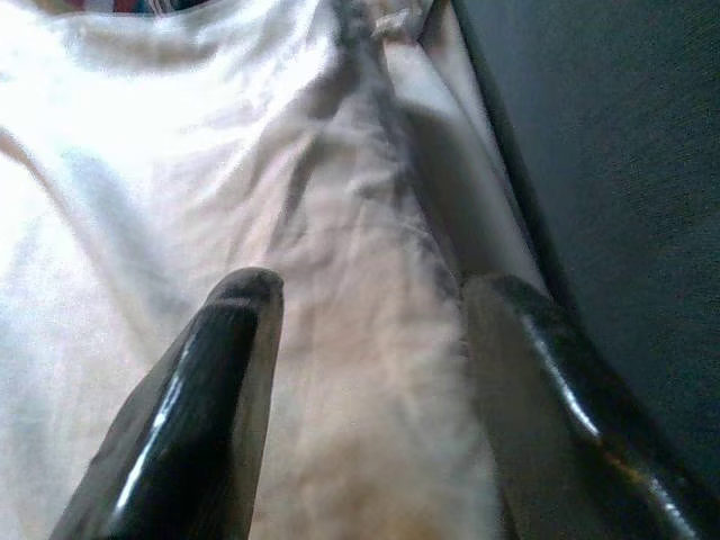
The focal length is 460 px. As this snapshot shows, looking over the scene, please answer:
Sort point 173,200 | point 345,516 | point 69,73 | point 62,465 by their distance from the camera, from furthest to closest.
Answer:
point 69,73
point 173,200
point 62,465
point 345,516

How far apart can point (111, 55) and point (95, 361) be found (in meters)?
0.242

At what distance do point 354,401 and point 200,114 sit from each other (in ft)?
0.589

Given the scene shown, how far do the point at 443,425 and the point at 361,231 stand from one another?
80 mm

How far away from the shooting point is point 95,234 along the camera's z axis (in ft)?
0.600

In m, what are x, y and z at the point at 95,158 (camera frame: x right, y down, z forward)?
(-0.129, -0.051, 0.220)

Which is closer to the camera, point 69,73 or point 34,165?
point 34,165

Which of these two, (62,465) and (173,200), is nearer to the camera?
(62,465)

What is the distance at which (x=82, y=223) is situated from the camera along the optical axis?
190 millimetres

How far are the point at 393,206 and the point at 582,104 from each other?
0.113m

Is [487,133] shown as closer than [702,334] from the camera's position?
No

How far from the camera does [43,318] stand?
0.159 metres

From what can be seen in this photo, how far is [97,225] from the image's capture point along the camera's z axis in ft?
0.613

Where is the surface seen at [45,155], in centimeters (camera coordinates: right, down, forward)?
(-16.4, -5.6, 23.5)

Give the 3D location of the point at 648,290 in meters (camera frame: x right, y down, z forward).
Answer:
(0.114, 0.011, 0.176)

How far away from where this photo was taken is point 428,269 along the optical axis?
168 mm

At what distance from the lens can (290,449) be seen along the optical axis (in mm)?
118

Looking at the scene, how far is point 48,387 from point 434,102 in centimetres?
38.5

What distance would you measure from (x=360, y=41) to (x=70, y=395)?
24.9 centimetres

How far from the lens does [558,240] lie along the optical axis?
0.267m

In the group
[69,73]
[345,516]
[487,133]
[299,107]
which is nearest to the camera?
[345,516]

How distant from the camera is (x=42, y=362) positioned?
15.0 centimetres

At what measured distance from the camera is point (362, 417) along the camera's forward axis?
124mm
